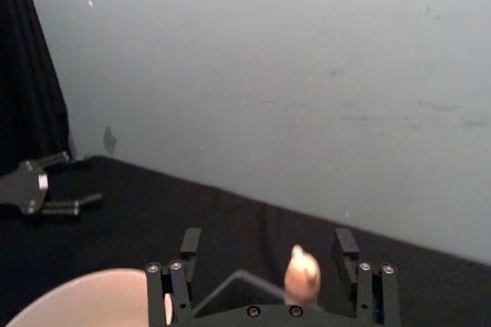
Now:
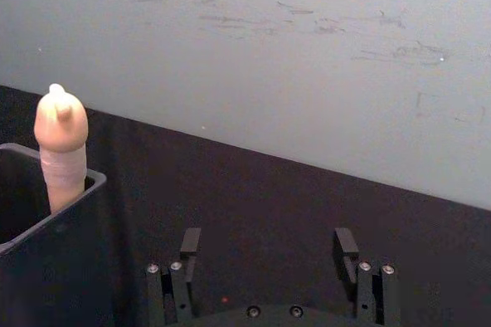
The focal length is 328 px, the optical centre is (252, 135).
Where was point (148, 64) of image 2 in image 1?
[292, 158]
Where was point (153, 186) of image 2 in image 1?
hidden
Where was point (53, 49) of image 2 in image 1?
[211, 147]
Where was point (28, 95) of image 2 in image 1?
[191, 184]
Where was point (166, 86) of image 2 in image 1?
[309, 177]
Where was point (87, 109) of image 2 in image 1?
[238, 196]
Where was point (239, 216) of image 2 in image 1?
[403, 318]
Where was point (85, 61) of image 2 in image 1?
[236, 157]
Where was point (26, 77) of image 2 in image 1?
[189, 169]
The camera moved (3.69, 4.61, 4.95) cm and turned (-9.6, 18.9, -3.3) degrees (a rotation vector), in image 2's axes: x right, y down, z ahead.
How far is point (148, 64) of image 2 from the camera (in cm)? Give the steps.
In image 1: (292, 158)
Lens distortion: small
Corrected for the turn = (292, 158) rotated by (9.6, -18.9, 3.3) degrees = (183, 101)
Disparity in y = 101 - 64 = 37 px
Pixels from centre = 101 - 135 = -34 px
Depth = (focal length * move down - pixels from centre * move ahead) / disparity = (328 * 4.61 - (-34) * 4.95) / 37 = (1512.08 - (-168.3)) / 37 = 1680.38 / 37 = 45.4 cm
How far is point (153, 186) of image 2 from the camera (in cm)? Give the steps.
In image 1: hidden, so can't triangulate
Estimated depth ~ 34.8 cm
